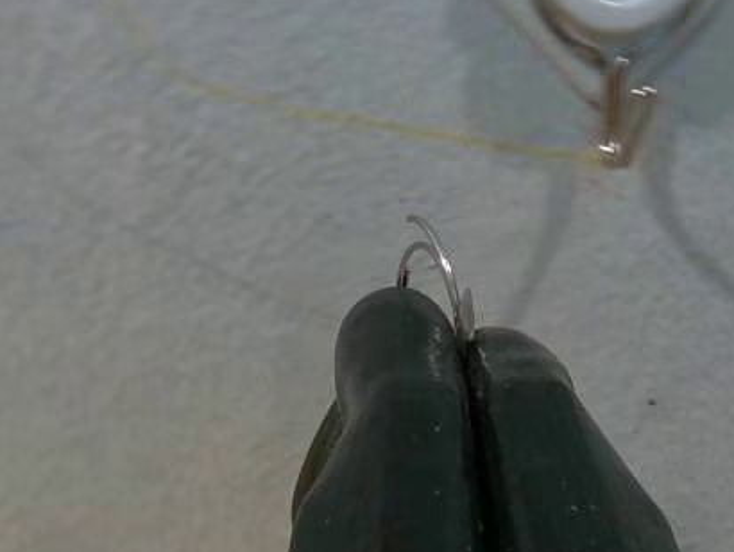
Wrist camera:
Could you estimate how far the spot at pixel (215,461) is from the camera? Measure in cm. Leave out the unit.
17
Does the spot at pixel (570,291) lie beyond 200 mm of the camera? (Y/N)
N
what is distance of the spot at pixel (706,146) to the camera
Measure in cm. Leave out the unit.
15
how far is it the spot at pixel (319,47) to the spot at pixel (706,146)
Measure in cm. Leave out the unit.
8
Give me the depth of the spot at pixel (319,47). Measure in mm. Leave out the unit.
149
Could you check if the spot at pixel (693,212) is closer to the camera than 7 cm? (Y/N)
N
